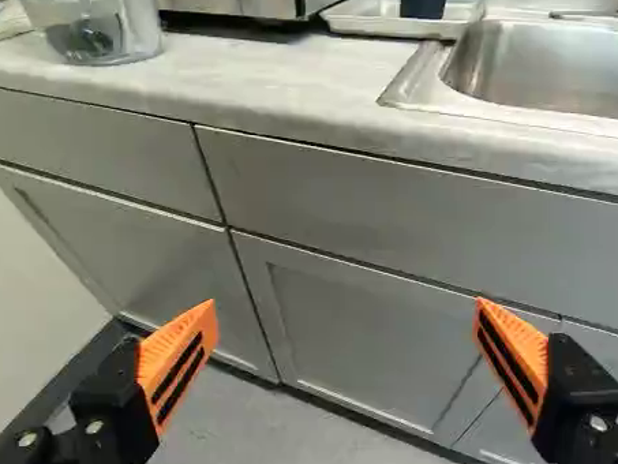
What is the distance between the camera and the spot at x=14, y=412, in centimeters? 84.4 cm.
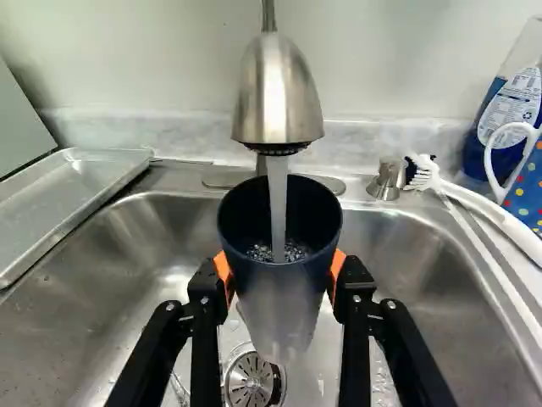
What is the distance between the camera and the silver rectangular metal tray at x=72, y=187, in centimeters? 40.7 cm.
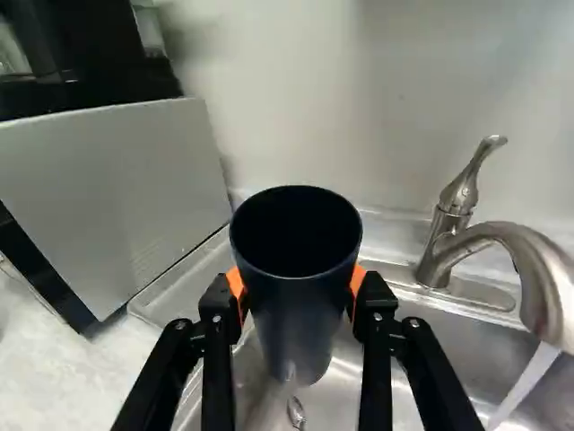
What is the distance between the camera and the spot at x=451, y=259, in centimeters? 31.5 cm.
